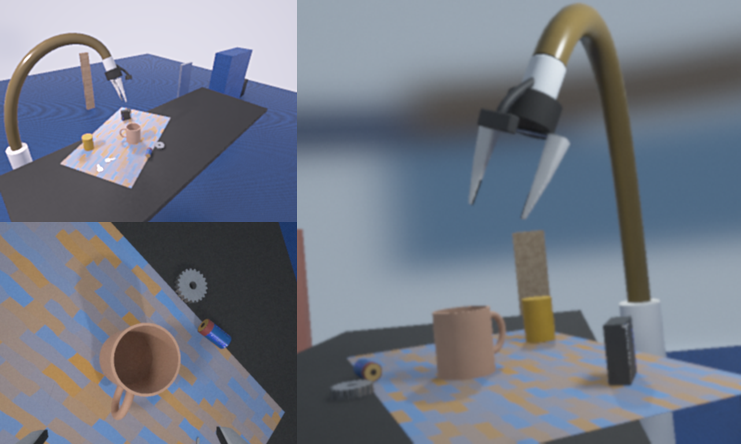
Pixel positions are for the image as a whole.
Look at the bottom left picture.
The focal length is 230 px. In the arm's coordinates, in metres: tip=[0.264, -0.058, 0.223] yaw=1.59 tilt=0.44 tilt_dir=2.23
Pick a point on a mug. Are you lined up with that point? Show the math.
Mug: pixel (140, 363)
Spot straight below the gripper: (89, 380)
Offset right in the picture ≈ 0.071 m
Offset up in the picture ≈ 0.021 m
Picture right, in the arm's axes = (cos(yaw), sin(yaw)) = (cos(1.59), sin(1.59)) = (-0.019, 1.000)
Picture up, in the arm's axes = (-sin(yaw), cos(yaw)) = (-1.000, -0.019)
Move = offset right * picture right + offset up * picture up = 0.071 * (-0.019, 1.000) + 0.021 * (-1.000, -0.019) = (-0.022, 0.071) m
Target = tip + move = (0.264, -0.058) + (-0.022, 0.071) = (0.242, 0.013) m
Distance to move = sqrt((-0.022)^2 + 0.071^2) = 0.074 m
Lined up (within 0.02 m)? 0.074 >= 0.02, so no
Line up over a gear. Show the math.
Gear: pixel (185, 287)
Spot straight below the gripper: (89, 380)
Offset right in the picture ≈ 0.145 m
Offset up in the picture ≈ 0.137 m
Picture right, in the arm's axes = (cos(yaw), sin(yaw)) = (cos(1.59), sin(1.59)) = (-0.019, 1.000)
Picture up, in the arm's axes = (-sin(yaw), cos(yaw)) = (-1.000, -0.019)
Move = offset right * picture right + offset up * picture up = 0.145 * (-0.019, 1.000) + 0.137 * (-1.000, -0.019) = (-0.140, 0.142) m
Target = tip + move = (0.264, -0.058) + (-0.140, 0.142) = (0.124, 0.084) m
Distance to move = sqrt((-0.140)^2 + 0.142^2) = 0.199 m
Lined up before moving (within 0.02 m)? 0.199 >= 0.02, so no
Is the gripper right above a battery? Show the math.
Battery: pixel (214, 334)
Spot straight below the gripper: (89, 380)
Offset right in the picture ≈ 0.187 m
Offset up in the picture ≈ 0.064 m
Picture right, in the arm's axes = (cos(yaw), sin(yaw)) = (cos(1.59), sin(1.59)) = (-0.019, 1.000)
Picture up, in the arm's axes = (-sin(yaw), cos(yaw)) = (-1.000, -0.019)
Move = offset right * picture right + offset up * picture up = 0.187 * (-0.019, 1.000) + 0.064 * (-1.000, -0.019) = (-0.068, 0.186) m
Target = tip + move = (0.264, -0.058) + (-0.068, 0.186) = (0.196, 0.128) m
Distance to move = sqrt((-0.068)^2 + 0.186^2) = 0.198 m
Lined up (within 0.02 m)? 0.198 >= 0.02, so no
